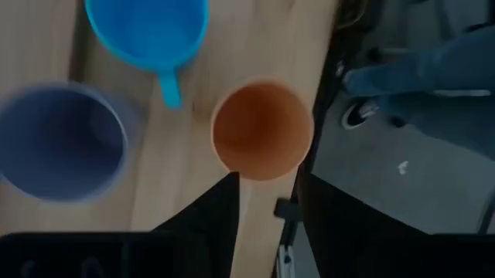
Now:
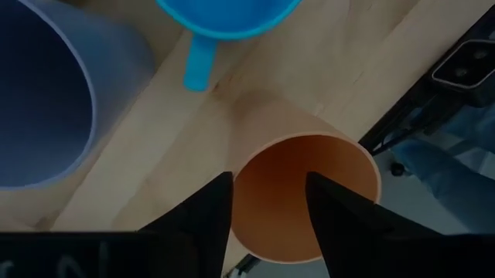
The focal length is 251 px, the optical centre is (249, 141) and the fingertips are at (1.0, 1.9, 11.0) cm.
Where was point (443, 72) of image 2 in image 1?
[341, 20]
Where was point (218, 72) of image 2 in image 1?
[189, 97]
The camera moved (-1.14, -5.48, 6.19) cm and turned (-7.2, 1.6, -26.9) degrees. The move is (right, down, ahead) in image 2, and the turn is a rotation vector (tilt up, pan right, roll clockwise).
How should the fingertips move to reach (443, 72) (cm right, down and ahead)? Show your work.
Same point in image 1: (341, 20)
Lens distortion: small
With the camera's turn undone = (341, 20) rotated by (7.2, -1.6, 26.9) degrees = (392, 39)
Parallax in x = 392 − 443 = -51 px
Pixels from centre = 392 − 249 = 143 px
Depth = (focal length × move right − pixels from centre × move ahead) / parallax = (251 × (-1.14) − 143 × 6.19) / (-51) = (-286.14 − 885.17) / (-51) = -1171.31 / (-51) = 23.0 cm
Right of the camera ≈ 18.1 cm
Down from the camera ≈ -6.3 cm
From the fingertips = (right, down, depth) − fingertips = (18.1, -6.3, 23.0) − (1.0, 1.9, 11.0) = (17.1, -8.2, 12.0) cm
Between the fingers? no
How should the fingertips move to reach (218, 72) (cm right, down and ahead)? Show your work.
Same point in image 1: (189, 97)
Lens distortion: small
With the camera's turn undone = (189, 97) rotated by (7.2, -1.6, 26.9) degrees = (215, 39)
Parallax in y = 39 − 72 = -33 px
Pixels from centre = 39 − 141 = -102 px
Depth = (focal length × move down − pixels from centre × move ahead) / parallax = (251 × (-5.48) − (-102) × 6.19) / (-33) = (-1375.48 − (-631.38)) / (-33) = -744.1 / (-33) = 22.5 cm
Right of the camera = (x − centre x) × depth / focal length = (218 − 249) × 22.5 / 251 = -2.8 cm
Down from the camera = (y − centre y) × depth / focal length = (72 − 141) × 22.5 / 251 = -6.2 cm
From the fingertips = (right, down, depth) − fingertips = (-2.8, -6.2, 22.5) − (1.0, 1.9, 11.0) = (-3.8, -8.1, 11.5) cm
Between the fingers? no
